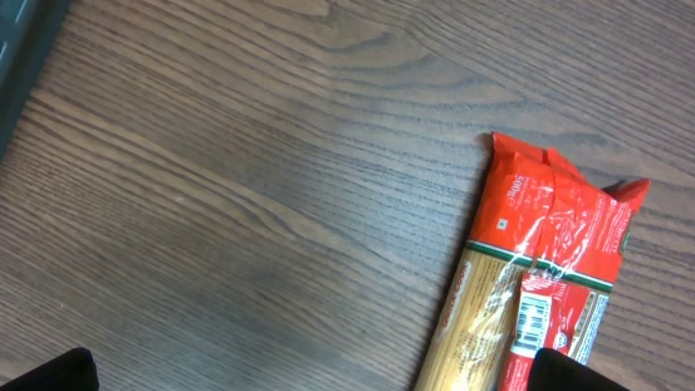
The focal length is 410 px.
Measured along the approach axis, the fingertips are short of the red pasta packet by 4.7in.
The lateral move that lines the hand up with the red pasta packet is 5.8in to the right.
